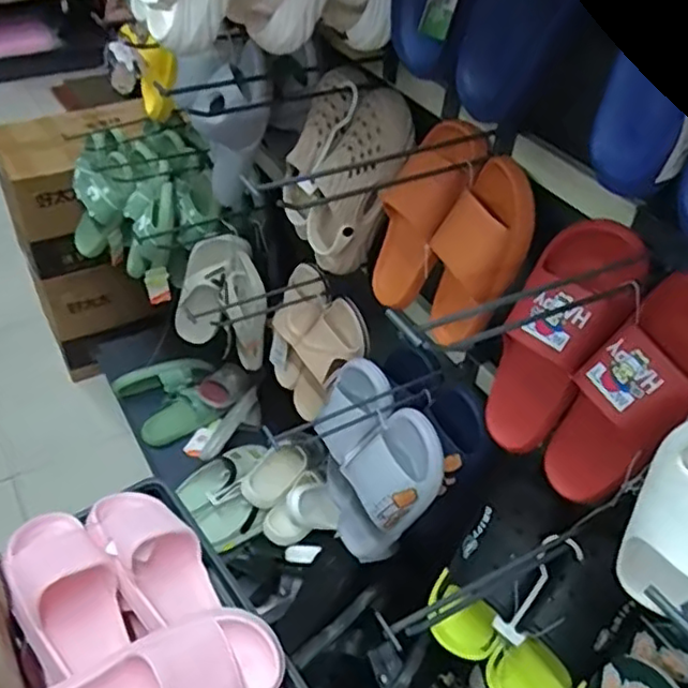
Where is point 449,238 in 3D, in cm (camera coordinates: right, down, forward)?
(13.5, -13.5, 86.4)

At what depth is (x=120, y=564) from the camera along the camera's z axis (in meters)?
0.833

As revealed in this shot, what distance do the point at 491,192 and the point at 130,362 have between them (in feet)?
5.749

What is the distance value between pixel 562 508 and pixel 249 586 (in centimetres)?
89.6

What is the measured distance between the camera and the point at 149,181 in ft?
5.112

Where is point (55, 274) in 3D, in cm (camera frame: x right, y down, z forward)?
(-86.9, -20.8, 203.3)

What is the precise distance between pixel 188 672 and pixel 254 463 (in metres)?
0.961

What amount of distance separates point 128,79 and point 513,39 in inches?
51.78

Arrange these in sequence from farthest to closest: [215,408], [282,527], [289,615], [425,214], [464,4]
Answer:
[215,408]
[282,527]
[289,615]
[425,214]
[464,4]

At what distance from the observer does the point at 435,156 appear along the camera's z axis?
845 millimetres

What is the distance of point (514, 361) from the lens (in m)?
0.782

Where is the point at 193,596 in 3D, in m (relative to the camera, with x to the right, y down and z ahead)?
(-0.192, 0.322, 0.861)

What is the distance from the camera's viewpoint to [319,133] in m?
1.032

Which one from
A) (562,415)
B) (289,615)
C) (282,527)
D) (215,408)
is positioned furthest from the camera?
(215,408)

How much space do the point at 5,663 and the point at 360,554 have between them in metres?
0.497

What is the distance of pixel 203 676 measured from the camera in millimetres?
722

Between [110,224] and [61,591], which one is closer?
[61,591]

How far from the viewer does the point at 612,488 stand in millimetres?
717

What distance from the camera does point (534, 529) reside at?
863 mm

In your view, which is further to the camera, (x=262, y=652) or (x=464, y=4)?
(x=262, y=652)

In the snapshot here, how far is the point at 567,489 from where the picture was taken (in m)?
0.763

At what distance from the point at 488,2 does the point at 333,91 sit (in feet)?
1.327

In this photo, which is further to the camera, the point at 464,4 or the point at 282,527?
the point at 282,527
